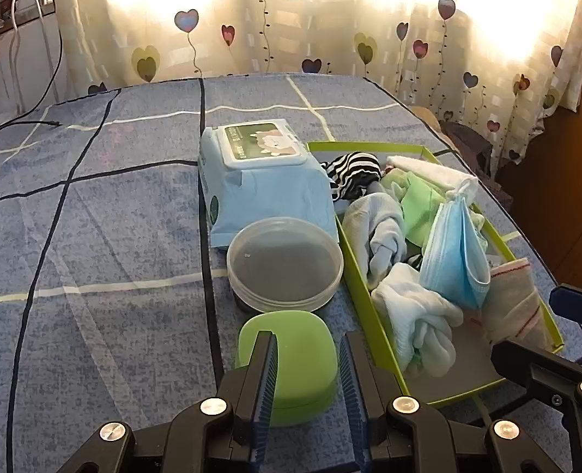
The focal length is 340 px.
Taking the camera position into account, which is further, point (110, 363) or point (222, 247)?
point (222, 247)

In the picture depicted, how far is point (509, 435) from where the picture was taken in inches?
2.23

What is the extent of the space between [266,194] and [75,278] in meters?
0.177

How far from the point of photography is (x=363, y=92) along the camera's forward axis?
0.573 m

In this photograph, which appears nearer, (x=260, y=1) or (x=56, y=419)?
(x=56, y=419)

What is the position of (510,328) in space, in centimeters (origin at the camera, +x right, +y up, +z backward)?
(15.0, -6.1, -18.8)

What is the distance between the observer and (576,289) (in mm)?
132

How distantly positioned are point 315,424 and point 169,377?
0.098 m

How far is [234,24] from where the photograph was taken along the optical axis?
596 mm

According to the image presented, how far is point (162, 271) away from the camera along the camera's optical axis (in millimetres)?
255

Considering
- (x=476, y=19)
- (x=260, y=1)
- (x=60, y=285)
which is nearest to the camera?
(x=60, y=285)

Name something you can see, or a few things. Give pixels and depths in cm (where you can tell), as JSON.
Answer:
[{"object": "clear round tub", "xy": [284, 267]}, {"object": "blue checked bed sheet", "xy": [62, 273], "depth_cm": 24.1}, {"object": "green lidded box", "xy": [291, 365], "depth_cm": 15.1}]

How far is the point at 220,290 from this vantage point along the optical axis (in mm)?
247

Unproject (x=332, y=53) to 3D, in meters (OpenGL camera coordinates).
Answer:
(0.088, 0.415, -0.672)

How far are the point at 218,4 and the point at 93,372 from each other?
659 mm

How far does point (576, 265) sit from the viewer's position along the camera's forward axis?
0.744 meters

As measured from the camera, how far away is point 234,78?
1.892 feet

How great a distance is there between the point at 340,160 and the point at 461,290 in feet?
0.548
